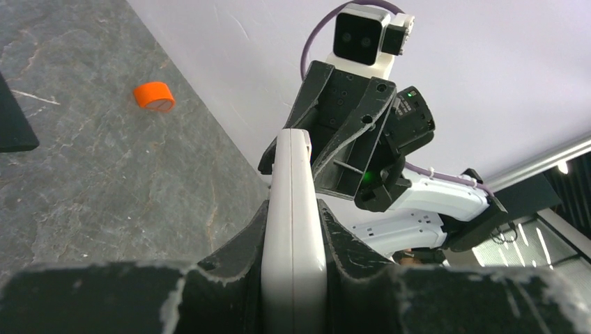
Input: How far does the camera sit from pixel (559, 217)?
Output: ~402 cm.
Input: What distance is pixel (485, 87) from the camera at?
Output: ~70 cm.
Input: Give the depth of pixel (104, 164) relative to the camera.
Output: ~37 cm.
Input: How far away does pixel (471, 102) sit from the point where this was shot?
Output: ~72 cm.
